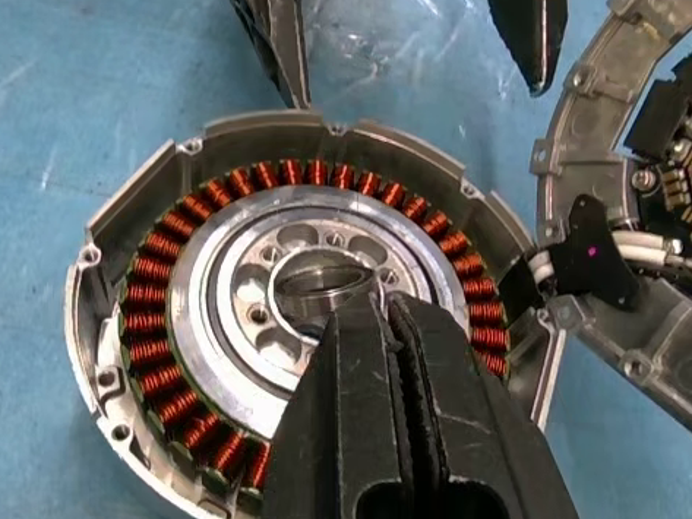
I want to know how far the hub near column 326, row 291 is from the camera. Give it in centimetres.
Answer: around 11.4 centimetres
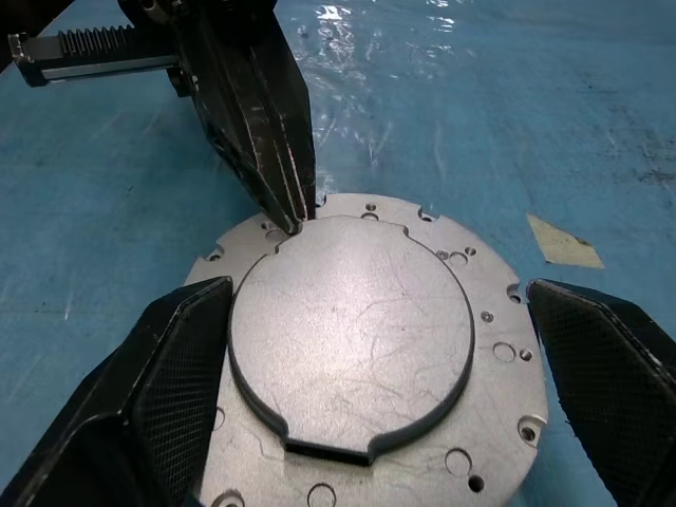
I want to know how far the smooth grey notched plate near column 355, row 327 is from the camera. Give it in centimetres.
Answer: around 8.9 centimetres
